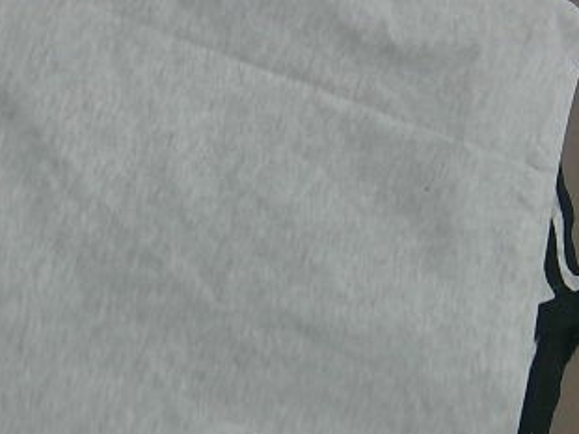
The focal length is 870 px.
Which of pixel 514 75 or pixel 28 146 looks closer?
pixel 28 146

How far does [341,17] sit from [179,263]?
0.466ft

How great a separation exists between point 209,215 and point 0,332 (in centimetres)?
9.5

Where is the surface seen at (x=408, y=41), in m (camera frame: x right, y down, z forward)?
(0.058, -0.085, 0.425)

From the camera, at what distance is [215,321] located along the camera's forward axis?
0.348m

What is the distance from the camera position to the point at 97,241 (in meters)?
0.326

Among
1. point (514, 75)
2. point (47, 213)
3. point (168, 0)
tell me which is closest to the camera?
point (47, 213)

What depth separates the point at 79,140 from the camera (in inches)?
13.02

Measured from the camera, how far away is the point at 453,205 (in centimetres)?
42.9

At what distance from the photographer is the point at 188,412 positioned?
13.14 inches

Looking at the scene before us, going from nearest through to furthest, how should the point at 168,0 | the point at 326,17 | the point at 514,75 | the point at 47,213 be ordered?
1. the point at 47,213
2. the point at 168,0
3. the point at 326,17
4. the point at 514,75

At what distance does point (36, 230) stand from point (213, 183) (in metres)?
0.076

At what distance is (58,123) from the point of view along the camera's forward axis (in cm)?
32.8

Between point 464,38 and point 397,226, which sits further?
point 464,38

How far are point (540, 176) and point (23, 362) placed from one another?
0.965ft

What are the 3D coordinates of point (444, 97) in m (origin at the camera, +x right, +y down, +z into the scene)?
(0.077, -0.059, 0.436)

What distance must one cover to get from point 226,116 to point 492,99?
16.0 cm

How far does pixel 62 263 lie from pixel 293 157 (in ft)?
0.375

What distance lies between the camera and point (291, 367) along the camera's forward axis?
364 mm

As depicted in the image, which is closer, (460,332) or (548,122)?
(460,332)

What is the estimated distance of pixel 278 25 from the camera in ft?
1.265

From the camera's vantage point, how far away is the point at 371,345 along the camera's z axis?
1.280 ft

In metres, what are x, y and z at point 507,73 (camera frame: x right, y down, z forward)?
(0.115, -0.076, 0.464)
